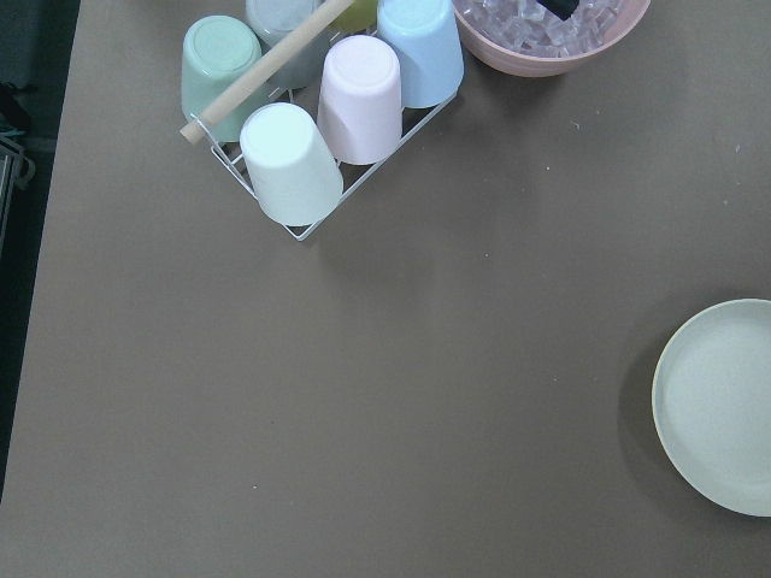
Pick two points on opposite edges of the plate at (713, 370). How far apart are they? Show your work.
Real size ≈ 18.0 cm
Edges: (711, 307), (711, 499)
Size in pixels = 499 - 307 = 192 px
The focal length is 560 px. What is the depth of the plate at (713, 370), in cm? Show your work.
Depth = focal length · real size / size in pixels = 560 · 18.0 / 192 = 52.5 cm
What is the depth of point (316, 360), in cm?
55.0
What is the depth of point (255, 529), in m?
0.531
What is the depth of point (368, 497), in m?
0.534
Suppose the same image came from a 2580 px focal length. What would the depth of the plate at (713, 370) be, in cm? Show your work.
Depth = focal length · real size / size in pixels = 2580 · 18.0 / 192 = 241.9 cm
